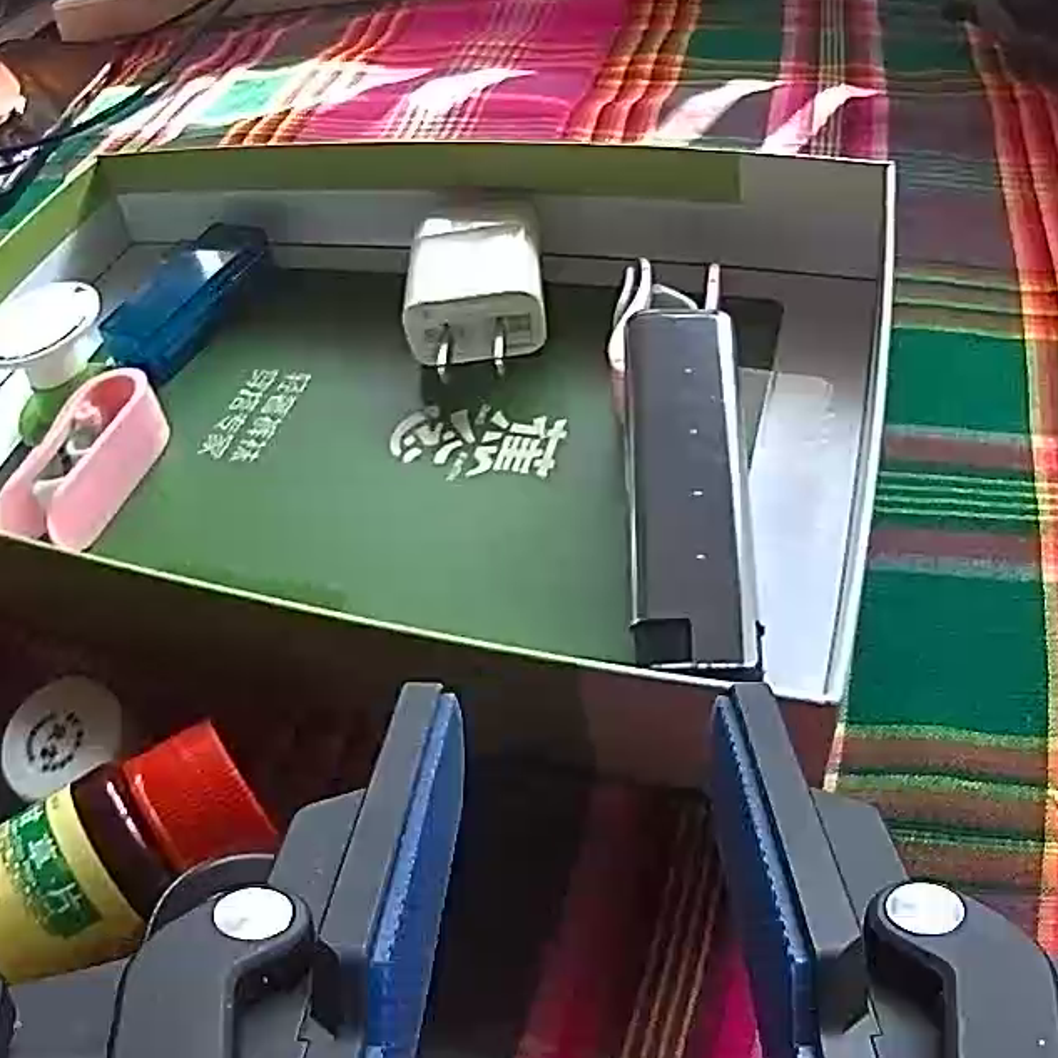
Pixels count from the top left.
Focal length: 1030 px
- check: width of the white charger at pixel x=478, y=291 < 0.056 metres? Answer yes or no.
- yes
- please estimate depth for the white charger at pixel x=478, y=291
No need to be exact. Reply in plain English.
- Depth: 0.24 metres.
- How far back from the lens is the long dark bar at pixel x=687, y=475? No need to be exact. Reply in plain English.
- Approximately 0.19 metres.
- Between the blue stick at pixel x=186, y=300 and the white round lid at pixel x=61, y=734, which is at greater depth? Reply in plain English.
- The blue stick, by depth.
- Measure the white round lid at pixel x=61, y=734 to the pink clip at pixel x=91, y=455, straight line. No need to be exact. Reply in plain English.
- 0.07 metres
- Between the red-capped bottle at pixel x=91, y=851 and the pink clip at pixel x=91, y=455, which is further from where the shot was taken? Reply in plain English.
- Farther: the pink clip
